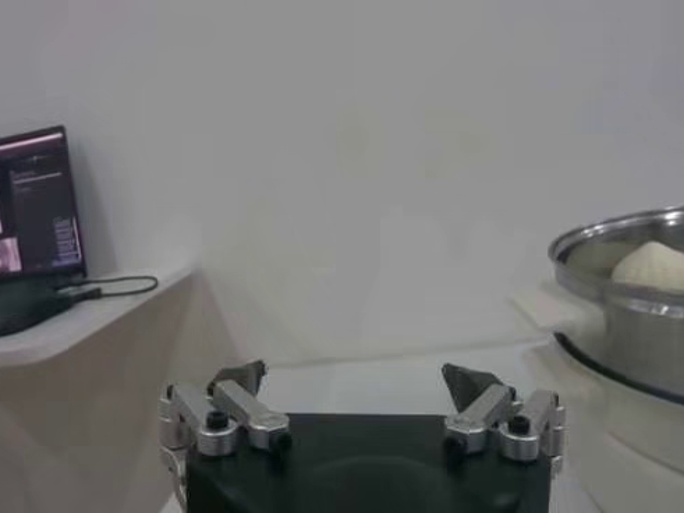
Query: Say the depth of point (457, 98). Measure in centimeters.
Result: 68 cm, roughly.
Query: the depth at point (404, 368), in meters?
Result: Its depth is about 0.70 m.
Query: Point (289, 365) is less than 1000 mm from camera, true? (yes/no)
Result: Yes.
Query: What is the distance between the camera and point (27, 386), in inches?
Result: Looks like 35 in.
